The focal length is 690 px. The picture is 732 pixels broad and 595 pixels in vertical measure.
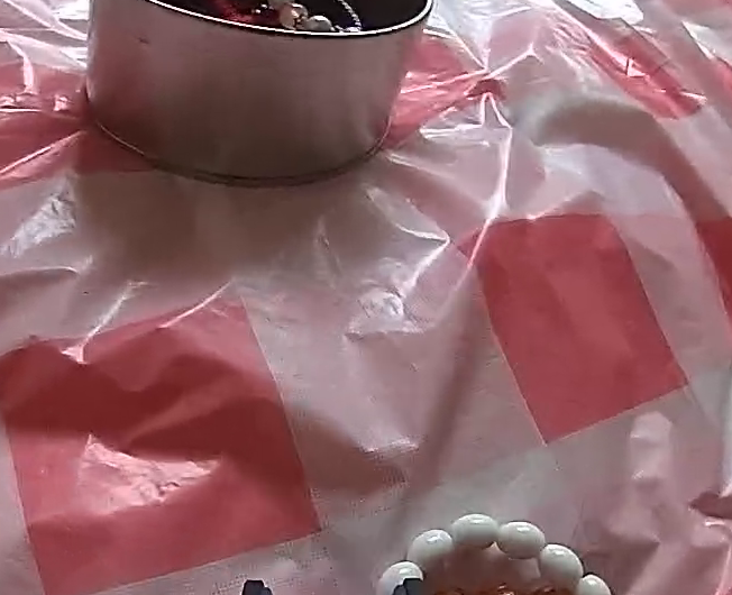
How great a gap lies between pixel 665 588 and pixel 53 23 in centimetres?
24.5

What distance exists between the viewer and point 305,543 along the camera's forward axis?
125 mm

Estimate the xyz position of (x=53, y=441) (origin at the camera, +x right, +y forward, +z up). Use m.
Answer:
(-0.060, 0.121, -0.026)

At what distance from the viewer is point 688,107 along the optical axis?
269mm

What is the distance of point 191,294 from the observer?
0.14 m

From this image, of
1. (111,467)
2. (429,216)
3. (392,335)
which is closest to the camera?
(111,467)

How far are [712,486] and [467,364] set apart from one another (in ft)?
0.24

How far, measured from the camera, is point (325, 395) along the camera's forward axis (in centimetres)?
13.7

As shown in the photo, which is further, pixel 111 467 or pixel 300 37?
pixel 300 37

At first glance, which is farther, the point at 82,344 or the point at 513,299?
the point at 513,299

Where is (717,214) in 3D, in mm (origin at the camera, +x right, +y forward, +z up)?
(127, 229, 35)

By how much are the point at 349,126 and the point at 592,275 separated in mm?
76

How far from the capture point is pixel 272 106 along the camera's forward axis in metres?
0.17

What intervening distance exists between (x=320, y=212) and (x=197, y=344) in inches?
2.27

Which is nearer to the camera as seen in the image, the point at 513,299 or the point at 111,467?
the point at 111,467

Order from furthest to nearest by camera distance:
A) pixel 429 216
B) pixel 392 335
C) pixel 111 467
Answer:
pixel 429 216, pixel 392 335, pixel 111 467

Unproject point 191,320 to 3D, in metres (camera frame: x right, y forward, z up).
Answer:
(-0.035, 0.139, -0.004)

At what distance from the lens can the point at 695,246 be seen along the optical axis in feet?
0.71

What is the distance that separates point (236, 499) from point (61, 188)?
0.303 ft

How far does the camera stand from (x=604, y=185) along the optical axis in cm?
20.5

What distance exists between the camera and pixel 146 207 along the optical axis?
0.542 ft

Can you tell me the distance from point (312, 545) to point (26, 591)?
0.06m

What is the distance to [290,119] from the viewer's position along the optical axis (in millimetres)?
174
